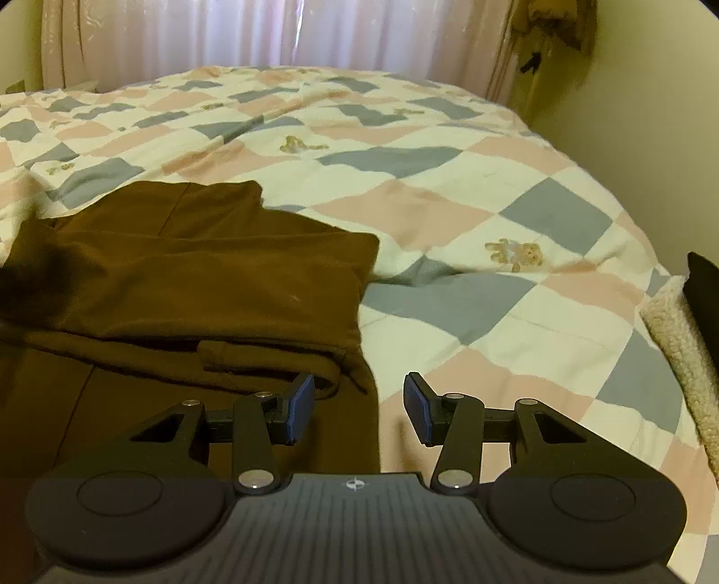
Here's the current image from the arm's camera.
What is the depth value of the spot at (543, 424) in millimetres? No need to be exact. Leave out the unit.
76

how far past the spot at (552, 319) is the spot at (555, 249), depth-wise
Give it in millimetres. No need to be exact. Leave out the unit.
78

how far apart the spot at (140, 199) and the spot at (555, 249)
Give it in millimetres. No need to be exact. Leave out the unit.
521

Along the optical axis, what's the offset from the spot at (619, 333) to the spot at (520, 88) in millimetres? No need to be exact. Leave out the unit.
1157

